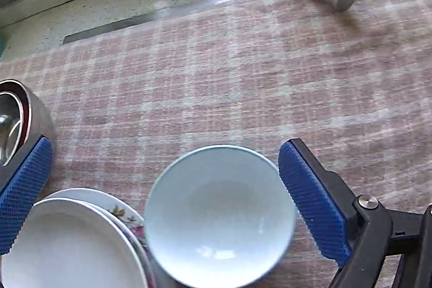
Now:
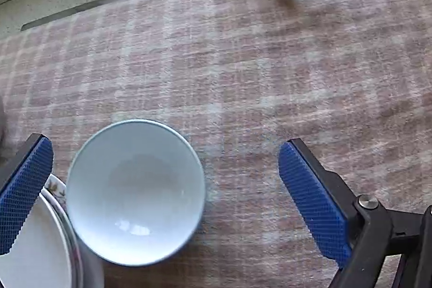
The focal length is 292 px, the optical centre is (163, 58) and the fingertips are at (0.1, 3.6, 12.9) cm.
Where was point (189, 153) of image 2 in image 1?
[274, 176]
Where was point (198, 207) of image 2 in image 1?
[287, 230]
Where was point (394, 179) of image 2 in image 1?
out of view
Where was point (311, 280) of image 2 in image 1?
out of view
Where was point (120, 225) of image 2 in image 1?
[202, 251]
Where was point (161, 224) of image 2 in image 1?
[245, 248]
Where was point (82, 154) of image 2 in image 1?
[162, 181]
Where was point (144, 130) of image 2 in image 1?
[226, 155]
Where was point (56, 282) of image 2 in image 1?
out of view
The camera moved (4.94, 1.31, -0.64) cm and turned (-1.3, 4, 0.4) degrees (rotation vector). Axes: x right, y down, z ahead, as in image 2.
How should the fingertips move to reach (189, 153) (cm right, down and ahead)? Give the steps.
Same point in image 1: (274, 176)
Lens distortion: too large to triangulate
Estimated depth ~ 19.2 cm
Right of the camera ~ 1.7 cm
Down from the camera ~ 6.5 cm
From the fingertips = (right, down, depth) - fingertips = (1.7, 6.5, 19.2) - (0.1, 3.6, 12.9) = (1.6, 2.9, 6.3) cm
Is that point where the fingertips would close? no
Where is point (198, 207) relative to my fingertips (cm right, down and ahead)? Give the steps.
Same point in image 1: (287, 230)
Lens distortion: too large to triangulate
Estimated depth ~ 16.9 cm
Right of the camera ~ 2.2 cm
Down from the camera ~ 9.6 cm
From the fingertips = (right, down, depth) - fingertips = (2.2, 9.6, 16.9) - (0.1, 3.6, 12.9) = (2.1, 6.0, 4.0) cm
Is that point where the fingertips would close? no
